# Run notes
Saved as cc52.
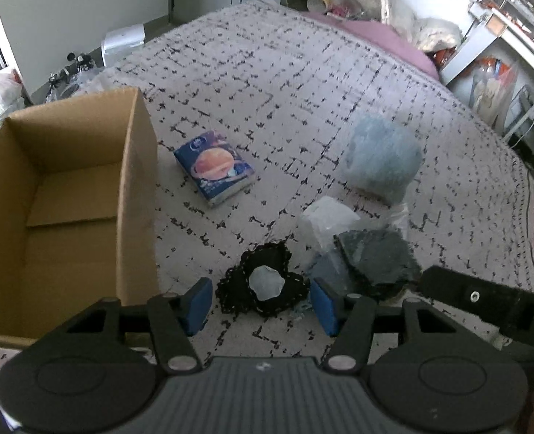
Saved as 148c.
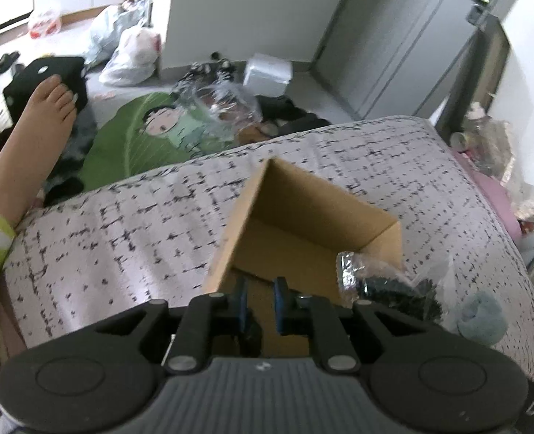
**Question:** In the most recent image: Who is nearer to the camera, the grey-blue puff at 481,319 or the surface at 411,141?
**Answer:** the grey-blue puff at 481,319

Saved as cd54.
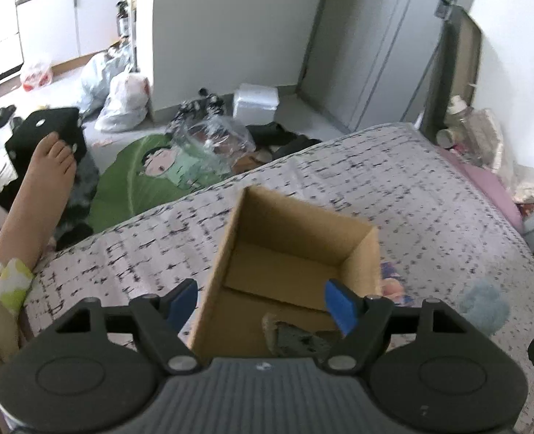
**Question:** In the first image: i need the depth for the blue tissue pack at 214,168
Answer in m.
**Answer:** 0.241m

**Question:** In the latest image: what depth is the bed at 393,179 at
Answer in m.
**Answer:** 0.476m

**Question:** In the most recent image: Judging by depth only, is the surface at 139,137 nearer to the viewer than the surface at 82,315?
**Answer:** no

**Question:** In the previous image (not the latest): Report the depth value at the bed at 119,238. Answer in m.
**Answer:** 0.249m

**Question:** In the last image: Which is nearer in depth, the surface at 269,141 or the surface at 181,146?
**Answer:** the surface at 181,146

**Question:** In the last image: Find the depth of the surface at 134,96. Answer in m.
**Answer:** 1.019m

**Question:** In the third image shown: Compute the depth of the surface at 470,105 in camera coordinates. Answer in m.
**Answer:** 0.800m

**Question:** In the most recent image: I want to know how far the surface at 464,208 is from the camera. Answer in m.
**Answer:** 0.463m

